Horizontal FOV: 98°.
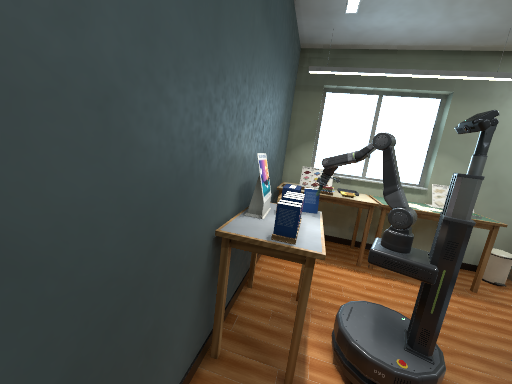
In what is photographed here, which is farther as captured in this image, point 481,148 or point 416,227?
point 416,227

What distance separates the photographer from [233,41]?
1.006m

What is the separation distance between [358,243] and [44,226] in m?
3.419

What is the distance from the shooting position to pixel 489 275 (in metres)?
2.608

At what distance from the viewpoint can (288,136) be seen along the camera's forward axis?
3236 millimetres

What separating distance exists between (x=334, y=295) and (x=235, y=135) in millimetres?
1689

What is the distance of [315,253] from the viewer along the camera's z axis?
39.75 inches

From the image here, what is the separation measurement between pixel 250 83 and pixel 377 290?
7.182 feet

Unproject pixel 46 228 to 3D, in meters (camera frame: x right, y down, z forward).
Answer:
(-0.375, 0.065, 0.401)

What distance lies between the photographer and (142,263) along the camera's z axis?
2.176 feet

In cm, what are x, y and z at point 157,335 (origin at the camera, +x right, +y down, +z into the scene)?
(-35.4, 51.5, 80.4)

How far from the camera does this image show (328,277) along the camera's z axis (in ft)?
7.580

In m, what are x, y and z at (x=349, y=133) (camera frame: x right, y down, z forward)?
(1.323, -0.828, 3.168)

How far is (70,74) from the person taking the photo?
39.7 centimetres

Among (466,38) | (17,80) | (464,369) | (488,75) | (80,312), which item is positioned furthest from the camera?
(466,38)

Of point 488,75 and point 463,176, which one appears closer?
point 463,176

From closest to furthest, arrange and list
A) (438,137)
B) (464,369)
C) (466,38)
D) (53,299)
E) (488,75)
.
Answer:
(53,299)
(464,369)
(488,75)
(466,38)
(438,137)

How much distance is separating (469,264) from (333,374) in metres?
2.810

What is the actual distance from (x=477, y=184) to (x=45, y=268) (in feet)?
4.945

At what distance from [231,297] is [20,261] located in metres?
1.495

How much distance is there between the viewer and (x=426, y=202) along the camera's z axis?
291.2 centimetres

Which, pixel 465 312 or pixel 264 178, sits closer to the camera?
pixel 264 178

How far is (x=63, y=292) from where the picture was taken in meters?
0.450
